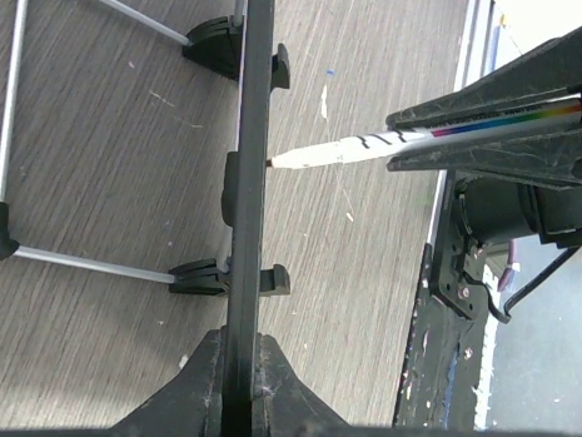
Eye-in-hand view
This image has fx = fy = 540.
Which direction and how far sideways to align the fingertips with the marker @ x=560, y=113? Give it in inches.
Right: 4.4 in
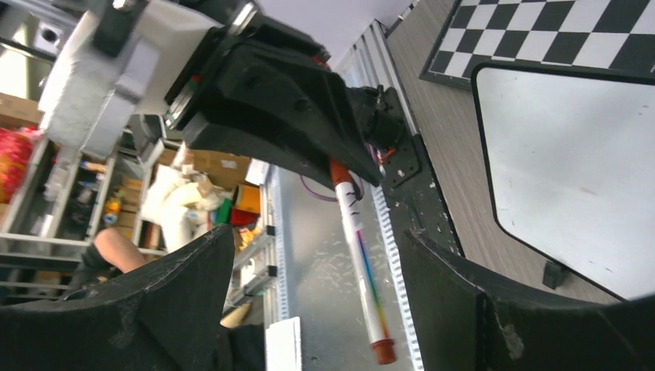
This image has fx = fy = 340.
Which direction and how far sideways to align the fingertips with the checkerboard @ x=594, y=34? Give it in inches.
Right: 11.6 in
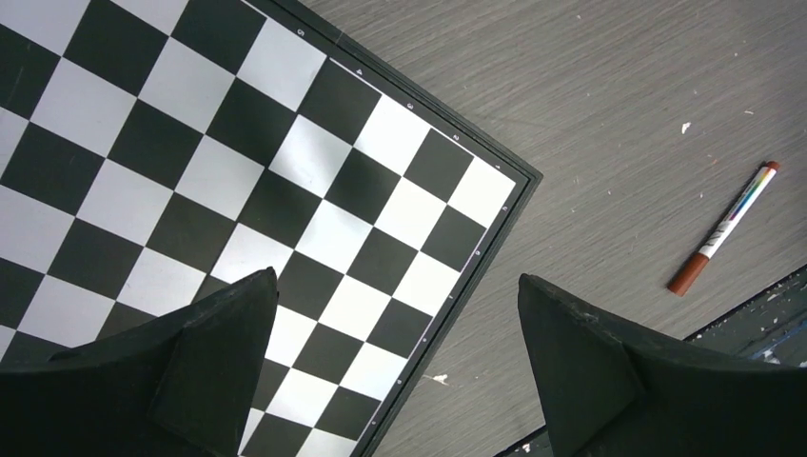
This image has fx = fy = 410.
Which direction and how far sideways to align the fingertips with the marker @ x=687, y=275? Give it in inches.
Right: 9.8 in
